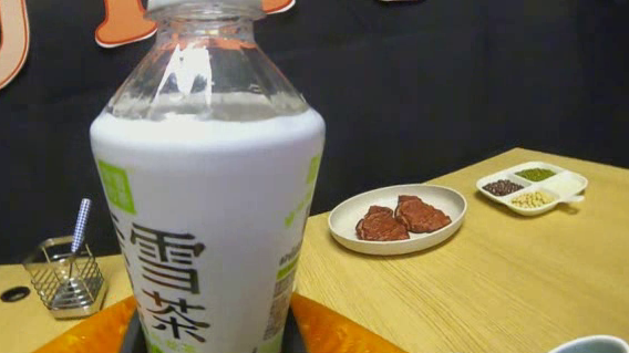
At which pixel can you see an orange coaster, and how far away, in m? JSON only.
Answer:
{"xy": [354, 346], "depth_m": 0.108}

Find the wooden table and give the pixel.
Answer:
(526, 286)

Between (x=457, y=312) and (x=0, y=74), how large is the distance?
76.9cm

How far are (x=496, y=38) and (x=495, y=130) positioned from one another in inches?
9.02

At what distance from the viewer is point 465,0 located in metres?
0.647

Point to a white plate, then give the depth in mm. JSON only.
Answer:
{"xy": [349, 219], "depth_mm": 515}

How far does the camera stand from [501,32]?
688mm

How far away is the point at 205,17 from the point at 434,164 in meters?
0.663

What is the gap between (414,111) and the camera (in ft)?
2.132

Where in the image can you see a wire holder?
(64, 277)

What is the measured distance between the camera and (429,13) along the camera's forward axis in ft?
2.049

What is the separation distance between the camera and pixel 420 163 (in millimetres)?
676

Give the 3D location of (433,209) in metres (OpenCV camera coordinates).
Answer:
(0.167, 0.054, 0.483)

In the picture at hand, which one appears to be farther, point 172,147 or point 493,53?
point 493,53

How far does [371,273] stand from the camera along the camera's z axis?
38.4 cm

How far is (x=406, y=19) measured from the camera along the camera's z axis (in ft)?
2.009

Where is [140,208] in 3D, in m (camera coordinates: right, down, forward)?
(-0.039, 0.009, 0.075)

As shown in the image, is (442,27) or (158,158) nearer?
(158,158)

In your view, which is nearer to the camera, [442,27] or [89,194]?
[89,194]

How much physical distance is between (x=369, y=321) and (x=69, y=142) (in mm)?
538

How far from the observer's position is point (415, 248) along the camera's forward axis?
0.402 m

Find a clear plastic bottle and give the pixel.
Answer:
(206, 219)
